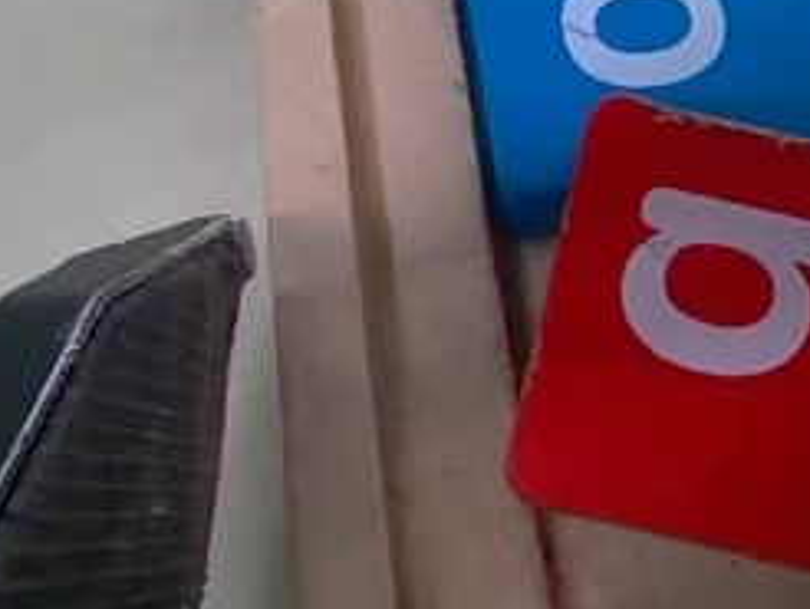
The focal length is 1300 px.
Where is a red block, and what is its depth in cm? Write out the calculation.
Position in the image: (739, 386)
Opposite edges: (711, 543), (806, 143)
Apparent size = √((806 - 711)² + (543 - 143)²) = 411 px
Real size ≈ 3.2 cm
Distance from the camera = focal length × real size / apparent size = 1300 × 3.2 / 411 = 10.1 cm
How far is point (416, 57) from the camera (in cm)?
12.0
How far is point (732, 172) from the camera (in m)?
0.101
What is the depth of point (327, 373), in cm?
10.6
